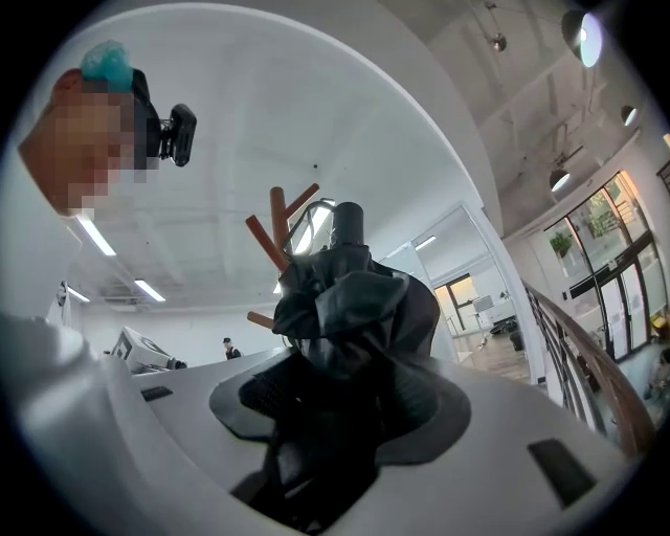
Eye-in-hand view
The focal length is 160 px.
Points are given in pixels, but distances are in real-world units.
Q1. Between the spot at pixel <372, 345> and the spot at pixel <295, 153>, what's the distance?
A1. Straight line: 2.57m.

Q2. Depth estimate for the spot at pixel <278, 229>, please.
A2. That's 0.28m.

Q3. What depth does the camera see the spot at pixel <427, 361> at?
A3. The spot at pixel <427, 361> sits about 0.06m away.

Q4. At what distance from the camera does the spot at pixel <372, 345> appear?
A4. It's 0.08m away.

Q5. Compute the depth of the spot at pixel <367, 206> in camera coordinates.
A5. Roughly 3.08m from the viewpoint.

